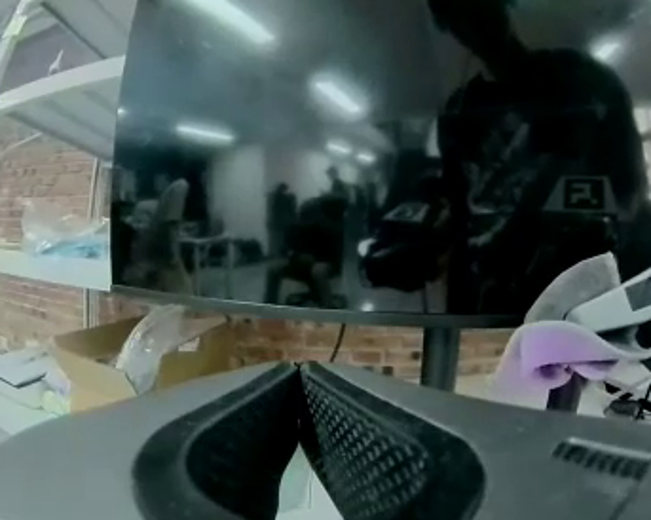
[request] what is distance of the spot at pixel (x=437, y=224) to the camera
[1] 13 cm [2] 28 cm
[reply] 2
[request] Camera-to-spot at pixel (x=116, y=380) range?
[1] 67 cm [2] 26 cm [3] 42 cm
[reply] 3
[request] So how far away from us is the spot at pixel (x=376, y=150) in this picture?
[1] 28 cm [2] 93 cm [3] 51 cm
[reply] 1
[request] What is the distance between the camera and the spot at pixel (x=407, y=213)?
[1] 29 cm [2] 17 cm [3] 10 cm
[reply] 1
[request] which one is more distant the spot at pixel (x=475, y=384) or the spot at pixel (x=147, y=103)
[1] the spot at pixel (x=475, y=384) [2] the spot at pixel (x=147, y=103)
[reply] 1
